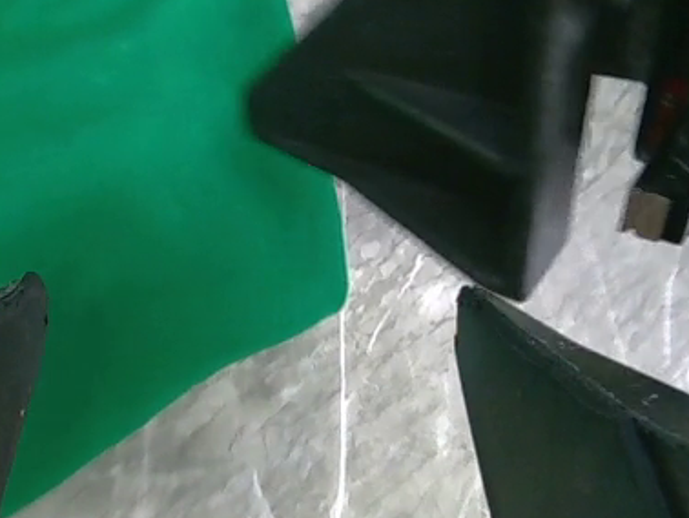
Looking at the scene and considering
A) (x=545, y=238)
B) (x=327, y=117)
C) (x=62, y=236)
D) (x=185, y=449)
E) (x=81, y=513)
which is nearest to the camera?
(x=545, y=238)

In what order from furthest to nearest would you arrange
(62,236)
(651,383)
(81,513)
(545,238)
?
(81,513) → (62,236) → (545,238) → (651,383)

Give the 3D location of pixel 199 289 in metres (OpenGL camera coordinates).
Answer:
(-0.045, -0.009, -0.218)

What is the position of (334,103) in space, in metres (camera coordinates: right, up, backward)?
(-0.002, 0.032, -0.144)

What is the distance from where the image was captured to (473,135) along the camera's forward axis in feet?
0.401

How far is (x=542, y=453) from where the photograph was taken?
10.4 centimetres

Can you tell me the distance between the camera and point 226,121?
21.6 cm

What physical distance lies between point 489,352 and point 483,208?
0.026 meters

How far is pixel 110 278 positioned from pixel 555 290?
0.730 ft

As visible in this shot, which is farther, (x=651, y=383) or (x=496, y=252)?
(x=496, y=252)

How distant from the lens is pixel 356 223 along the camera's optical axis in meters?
0.280

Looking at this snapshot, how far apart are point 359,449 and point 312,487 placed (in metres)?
0.024

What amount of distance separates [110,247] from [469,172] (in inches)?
4.54

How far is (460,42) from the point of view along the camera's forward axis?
12.1 cm

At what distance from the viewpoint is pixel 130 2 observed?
19.9cm

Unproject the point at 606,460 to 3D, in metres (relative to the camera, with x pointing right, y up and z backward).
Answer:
(0.029, -0.023, -0.085)

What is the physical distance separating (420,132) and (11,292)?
8.3 cm

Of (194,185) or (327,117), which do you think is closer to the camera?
(327,117)

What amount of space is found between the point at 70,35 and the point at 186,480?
14.7 cm

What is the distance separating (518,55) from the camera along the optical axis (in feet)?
0.383

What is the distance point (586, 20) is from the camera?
0.309 ft

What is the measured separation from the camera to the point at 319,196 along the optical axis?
237 millimetres

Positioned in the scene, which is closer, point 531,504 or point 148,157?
point 531,504
